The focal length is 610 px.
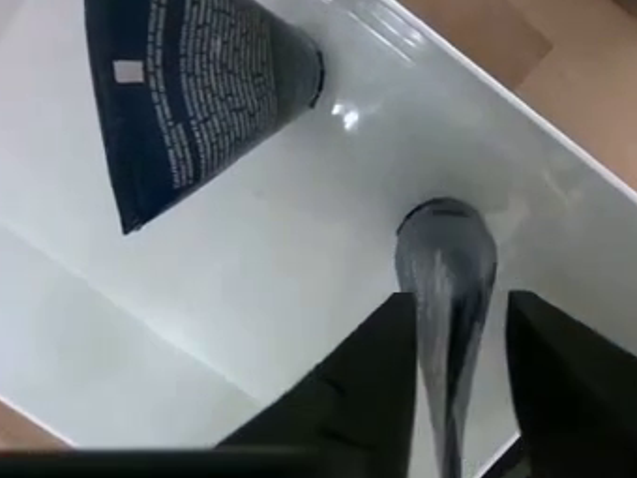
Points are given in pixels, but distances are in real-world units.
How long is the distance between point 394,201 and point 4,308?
0.417 ft

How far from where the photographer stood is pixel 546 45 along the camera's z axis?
0.564 ft

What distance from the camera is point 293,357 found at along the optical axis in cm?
21.5

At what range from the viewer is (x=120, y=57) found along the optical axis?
0.299ft

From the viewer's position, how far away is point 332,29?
0.601 ft

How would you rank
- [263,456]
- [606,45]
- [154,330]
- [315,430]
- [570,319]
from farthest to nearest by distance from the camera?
[154,330] > [606,45] > [570,319] > [315,430] > [263,456]

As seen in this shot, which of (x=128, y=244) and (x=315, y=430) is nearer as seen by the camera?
(x=315, y=430)

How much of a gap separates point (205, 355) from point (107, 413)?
3.6cm

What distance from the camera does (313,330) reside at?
211mm

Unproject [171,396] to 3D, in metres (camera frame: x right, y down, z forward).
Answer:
(-0.047, 0.051, 0.210)

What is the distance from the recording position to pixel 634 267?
18.1cm

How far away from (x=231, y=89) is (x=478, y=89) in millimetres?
87

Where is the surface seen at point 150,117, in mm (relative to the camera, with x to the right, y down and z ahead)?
(-25, -19, 98)

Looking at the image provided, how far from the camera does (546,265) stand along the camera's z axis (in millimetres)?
188

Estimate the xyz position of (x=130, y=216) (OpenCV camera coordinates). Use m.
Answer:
(-0.027, -0.003, 0.095)

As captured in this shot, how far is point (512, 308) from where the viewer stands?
100 mm

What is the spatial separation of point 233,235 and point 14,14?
0.307 ft

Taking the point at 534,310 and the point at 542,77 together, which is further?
the point at 542,77

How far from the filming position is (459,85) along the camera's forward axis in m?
0.178

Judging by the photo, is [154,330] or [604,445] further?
[154,330]

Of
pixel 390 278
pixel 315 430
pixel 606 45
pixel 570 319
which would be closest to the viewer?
pixel 315 430

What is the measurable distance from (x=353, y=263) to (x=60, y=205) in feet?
0.323
